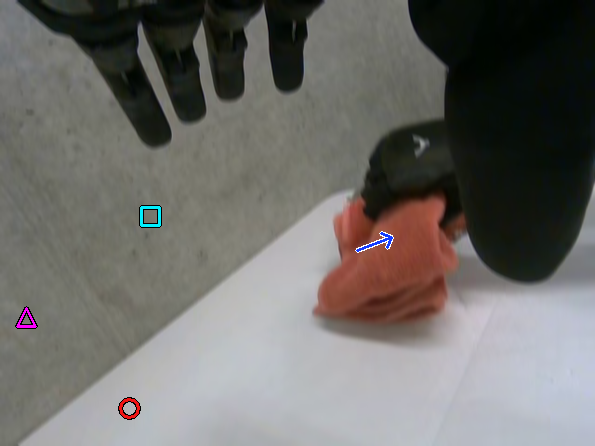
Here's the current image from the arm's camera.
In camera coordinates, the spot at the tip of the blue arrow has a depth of 388 millimetres.
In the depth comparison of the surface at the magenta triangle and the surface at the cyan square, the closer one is the surface at the magenta triangle.
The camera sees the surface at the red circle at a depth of 495 millimetres.
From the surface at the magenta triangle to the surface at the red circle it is 221 millimetres.
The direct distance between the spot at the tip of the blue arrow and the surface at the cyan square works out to 484 millimetres.
